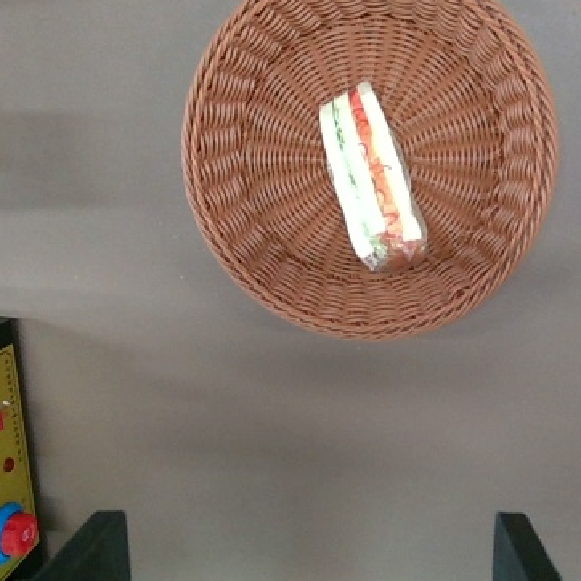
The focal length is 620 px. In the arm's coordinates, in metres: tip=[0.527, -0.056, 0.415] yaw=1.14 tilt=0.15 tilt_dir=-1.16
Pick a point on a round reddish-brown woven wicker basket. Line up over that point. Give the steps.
Round reddish-brown woven wicker basket: at (395, 21)
Where the gripper would land: (390, 257)
Offset right in the picture ≈ 0.005 m
Offset up in the picture ≈ 0.190 m
Picture right, in the arm's axes = (cos(yaw), sin(yaw)) = (cos(1.14), sin(1.14)) = (0.418, 0.909)
Picture up, in the arm's axes = (-sin(yaw), cos(yaw)) = (-0.909, 0.418)
Move = offset right × picture right + offset up × picture up = 0.005 × (0.418, 0.909) + 0.190 × (-0.909, 0.418) = (-0.171, 0.084) m
Target = tip + move = (0.527, -0.056) + (-0.171, 0.084) = (0.356, 0.028) m
Distance to move = √((-0.171)² + 0.084²) = 0.191 m
Lined up before moving (within 0.02 m)? 0.191 ≥ 0.02, so no
